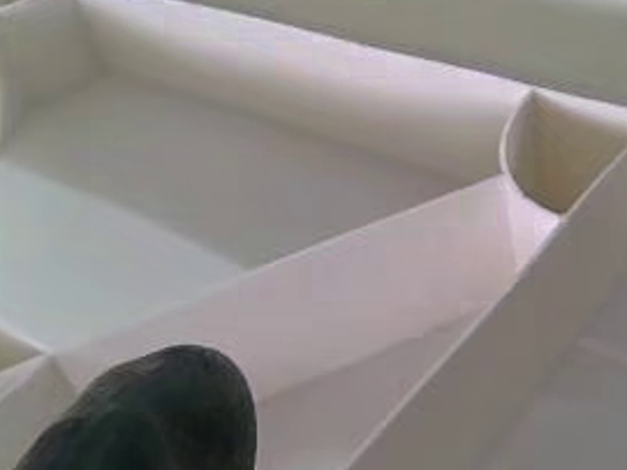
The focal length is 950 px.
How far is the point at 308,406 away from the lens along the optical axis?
0.632 feet

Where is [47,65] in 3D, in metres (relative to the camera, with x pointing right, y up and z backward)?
(-0.085, 0.054, -0.314)

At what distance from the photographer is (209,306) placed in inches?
7.36

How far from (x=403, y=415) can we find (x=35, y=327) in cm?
12.0

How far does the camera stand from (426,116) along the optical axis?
0.757 ft

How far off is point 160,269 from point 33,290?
36 millimetres

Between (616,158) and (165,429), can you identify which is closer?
(165,429)

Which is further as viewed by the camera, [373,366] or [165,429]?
[373,366]

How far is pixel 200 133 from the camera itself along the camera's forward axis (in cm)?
27.7

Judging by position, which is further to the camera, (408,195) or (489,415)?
(408,195)

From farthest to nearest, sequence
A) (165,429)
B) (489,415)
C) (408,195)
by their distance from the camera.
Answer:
(408,195), (489,415), (165,429)

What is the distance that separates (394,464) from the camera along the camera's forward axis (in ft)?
0.50

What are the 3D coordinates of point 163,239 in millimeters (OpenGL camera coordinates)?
(-39, -2, -245)

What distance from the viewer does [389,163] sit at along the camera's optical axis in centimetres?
24.3

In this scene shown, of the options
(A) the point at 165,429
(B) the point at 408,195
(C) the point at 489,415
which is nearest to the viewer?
(A) the point at 165,429

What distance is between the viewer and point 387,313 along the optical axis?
7.71 inches

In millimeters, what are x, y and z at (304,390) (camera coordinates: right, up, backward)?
(-2, -33, -196)

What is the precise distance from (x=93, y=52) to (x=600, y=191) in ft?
0.64

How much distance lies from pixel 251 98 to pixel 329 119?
3.2 centimetres

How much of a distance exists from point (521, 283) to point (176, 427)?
3.97 inches

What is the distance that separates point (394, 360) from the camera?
196 mm

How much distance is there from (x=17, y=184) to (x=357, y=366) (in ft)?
0.45

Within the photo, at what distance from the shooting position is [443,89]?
0.733ft
